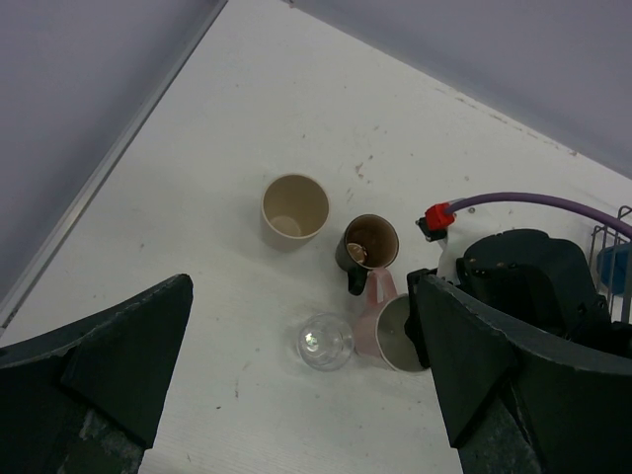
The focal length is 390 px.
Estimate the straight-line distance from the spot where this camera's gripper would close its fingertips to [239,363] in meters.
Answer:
0.349

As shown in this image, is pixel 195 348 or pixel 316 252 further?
pixel 316 252

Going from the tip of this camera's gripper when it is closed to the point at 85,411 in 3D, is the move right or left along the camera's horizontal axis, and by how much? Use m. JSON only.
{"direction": "left", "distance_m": 0.044}

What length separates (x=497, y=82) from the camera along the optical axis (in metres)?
0.665

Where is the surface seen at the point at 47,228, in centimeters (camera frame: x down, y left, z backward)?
(-1.4, 33.3, -46.2)

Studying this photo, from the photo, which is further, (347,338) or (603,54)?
(603,54)

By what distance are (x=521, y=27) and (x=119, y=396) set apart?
684mm

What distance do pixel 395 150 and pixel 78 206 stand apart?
0.450 meters

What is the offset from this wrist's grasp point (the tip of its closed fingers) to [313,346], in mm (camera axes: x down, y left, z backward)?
(109, 3, -335)

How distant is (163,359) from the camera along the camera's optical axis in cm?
12.5

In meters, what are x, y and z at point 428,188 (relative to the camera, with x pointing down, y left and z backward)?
(-0.081, -0.165, -0.599)

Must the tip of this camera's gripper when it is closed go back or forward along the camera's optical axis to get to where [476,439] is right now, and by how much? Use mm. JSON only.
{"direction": "back", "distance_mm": 48}

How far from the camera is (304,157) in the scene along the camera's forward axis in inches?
22.25

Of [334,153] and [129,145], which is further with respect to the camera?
[334,153]

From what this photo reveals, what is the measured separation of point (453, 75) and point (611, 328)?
55.1 centimetres

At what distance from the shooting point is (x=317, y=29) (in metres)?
0.644

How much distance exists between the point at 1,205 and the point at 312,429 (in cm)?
42.1

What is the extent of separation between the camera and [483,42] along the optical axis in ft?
2.001

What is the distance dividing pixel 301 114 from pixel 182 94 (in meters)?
0.175

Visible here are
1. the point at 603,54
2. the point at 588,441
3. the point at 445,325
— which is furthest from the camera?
the point at 603,54

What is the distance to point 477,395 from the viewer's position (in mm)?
99

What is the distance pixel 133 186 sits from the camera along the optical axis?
19.47 inches

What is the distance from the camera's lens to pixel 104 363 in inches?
3.57

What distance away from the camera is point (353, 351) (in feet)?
1.624

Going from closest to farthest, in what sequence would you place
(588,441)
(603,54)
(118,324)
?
(588,441), (118,324), (603,54)

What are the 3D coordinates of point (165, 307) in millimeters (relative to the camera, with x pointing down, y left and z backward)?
(22, 52, -127)

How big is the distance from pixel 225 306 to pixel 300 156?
0.240m
